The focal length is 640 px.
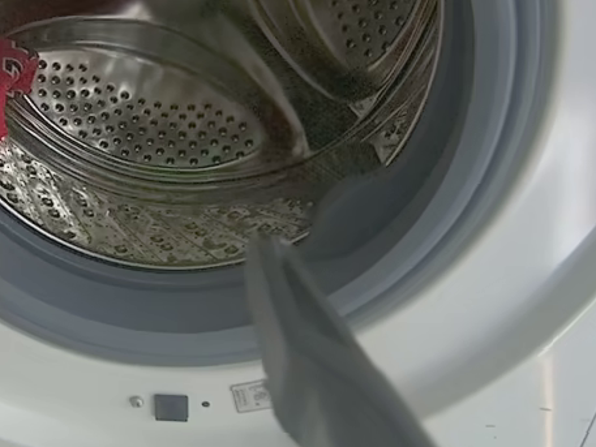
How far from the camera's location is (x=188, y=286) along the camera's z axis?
16.86 inches

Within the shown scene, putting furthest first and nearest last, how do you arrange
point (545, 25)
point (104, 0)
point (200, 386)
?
1. point (104, 0)
2. point (200, 386)
3. point (545, 25)

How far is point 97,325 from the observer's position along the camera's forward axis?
0.38 m

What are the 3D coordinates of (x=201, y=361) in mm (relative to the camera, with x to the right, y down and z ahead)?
(-59, 85, 393)

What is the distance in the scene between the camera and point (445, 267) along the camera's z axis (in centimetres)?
37.6

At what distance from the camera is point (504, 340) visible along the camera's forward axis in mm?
395

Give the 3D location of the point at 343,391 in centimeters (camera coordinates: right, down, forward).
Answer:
(0.5, 2.0, 8.0)

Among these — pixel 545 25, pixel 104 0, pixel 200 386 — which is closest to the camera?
pixel 545 25

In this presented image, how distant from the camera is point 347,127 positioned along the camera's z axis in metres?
0.71

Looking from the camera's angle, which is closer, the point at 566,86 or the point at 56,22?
the point at 566,86

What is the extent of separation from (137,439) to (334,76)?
0.42 meters

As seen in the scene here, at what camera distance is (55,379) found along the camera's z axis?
1.298 feet

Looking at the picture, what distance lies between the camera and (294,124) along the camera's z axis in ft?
2.39

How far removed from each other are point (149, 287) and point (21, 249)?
8.8cm

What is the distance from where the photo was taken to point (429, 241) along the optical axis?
362 millimetres

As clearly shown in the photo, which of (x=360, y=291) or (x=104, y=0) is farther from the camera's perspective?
(x=104, y=0)

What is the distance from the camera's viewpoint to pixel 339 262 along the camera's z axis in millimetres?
395

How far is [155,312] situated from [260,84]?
370 millimetres

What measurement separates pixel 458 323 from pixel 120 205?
0.43 m

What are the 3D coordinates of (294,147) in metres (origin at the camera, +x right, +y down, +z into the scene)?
(-0.007, -0.085, 0.745)

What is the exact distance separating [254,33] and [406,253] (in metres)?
0.38

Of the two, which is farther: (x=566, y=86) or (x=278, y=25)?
(x=278, y=25)

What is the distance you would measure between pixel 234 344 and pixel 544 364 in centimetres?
16.9
